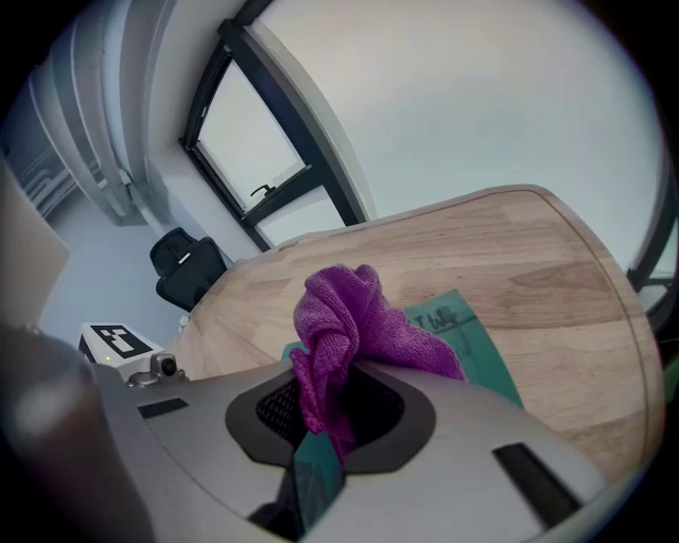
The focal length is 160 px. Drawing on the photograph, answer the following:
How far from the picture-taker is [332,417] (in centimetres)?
8.4

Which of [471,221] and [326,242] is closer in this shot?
[471,221]

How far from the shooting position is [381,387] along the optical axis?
0.07 m

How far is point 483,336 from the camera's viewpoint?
0.256ft

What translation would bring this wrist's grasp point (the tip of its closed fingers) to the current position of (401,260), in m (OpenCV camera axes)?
(0.095, -0.076, 0.111)

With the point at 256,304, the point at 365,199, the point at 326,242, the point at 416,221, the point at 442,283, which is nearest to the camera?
the point at 442,283

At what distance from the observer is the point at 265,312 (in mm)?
299

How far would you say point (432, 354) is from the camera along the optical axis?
0.264 feet

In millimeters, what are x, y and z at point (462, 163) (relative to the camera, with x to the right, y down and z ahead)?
(443, -408, 422)

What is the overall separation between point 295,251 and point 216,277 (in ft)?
3.09

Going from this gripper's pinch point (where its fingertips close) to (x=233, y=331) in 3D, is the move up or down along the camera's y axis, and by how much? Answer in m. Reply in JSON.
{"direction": "down", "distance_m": 0.069}

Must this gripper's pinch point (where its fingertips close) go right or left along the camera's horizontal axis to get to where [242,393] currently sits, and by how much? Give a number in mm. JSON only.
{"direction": "left", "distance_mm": 33}

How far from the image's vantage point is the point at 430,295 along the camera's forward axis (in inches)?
6.13

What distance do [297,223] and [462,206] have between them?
88.5 centimetres

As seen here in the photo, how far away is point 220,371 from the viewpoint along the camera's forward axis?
231mm

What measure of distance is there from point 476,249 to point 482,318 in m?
0.10

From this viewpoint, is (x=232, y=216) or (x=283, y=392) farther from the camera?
(x=232, y=216)

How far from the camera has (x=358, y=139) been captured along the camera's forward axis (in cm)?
52.3

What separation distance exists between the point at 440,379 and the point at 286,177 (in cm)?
97.9

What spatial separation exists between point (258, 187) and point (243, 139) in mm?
309

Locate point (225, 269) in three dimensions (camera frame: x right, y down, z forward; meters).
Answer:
(-0.864, -0.052, 1.067)

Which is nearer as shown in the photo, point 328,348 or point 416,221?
point 328,348

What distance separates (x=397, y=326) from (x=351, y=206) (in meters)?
0.67

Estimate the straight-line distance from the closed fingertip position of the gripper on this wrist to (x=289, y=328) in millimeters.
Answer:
144

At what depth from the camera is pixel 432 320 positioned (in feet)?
0.34

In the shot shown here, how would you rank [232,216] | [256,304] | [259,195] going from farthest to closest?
[232,216] > [259,195] > [256,304]

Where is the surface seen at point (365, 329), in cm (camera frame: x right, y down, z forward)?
(1.6, 3.3, 9.6)
